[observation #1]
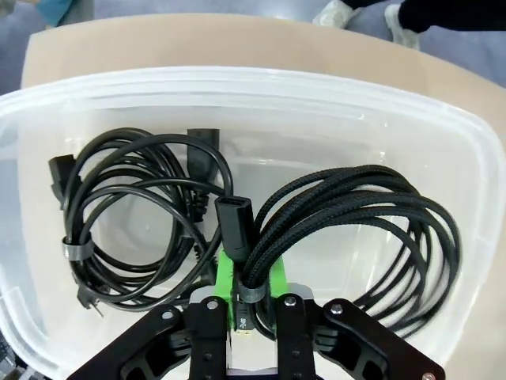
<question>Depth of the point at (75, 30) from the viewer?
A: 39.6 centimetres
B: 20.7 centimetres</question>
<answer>B</answer>
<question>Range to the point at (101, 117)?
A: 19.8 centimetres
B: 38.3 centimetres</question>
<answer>A</answer>
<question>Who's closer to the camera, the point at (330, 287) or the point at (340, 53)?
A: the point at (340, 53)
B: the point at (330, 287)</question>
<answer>A</answer>
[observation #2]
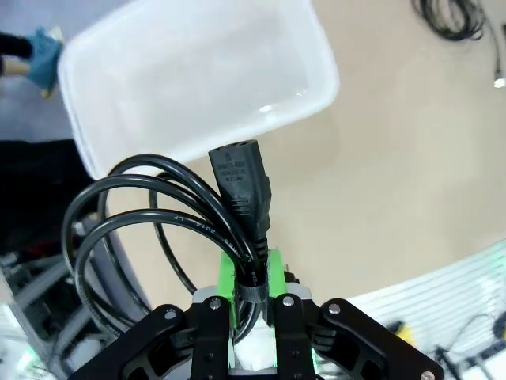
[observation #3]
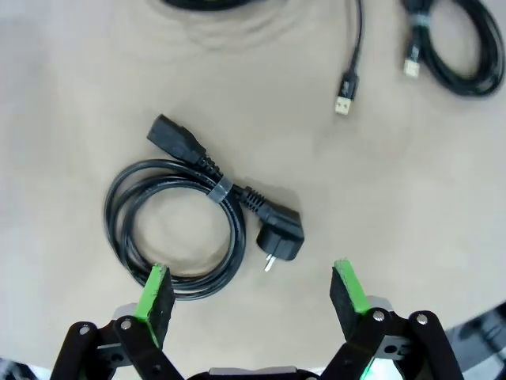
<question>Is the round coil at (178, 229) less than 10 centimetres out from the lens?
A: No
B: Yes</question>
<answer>A</answer>
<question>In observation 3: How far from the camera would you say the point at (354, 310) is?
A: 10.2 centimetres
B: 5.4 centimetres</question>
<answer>A</answer>
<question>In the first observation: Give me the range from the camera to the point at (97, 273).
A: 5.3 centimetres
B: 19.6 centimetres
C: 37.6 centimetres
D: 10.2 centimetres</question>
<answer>B</answer>
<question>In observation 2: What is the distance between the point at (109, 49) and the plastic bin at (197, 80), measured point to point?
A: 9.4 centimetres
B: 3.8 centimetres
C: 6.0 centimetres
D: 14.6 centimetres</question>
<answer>D</answer>
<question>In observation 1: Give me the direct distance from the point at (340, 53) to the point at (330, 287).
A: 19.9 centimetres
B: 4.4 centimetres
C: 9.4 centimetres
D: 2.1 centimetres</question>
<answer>A</answer>
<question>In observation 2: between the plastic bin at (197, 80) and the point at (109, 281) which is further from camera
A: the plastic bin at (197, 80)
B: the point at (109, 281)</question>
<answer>B</answer>
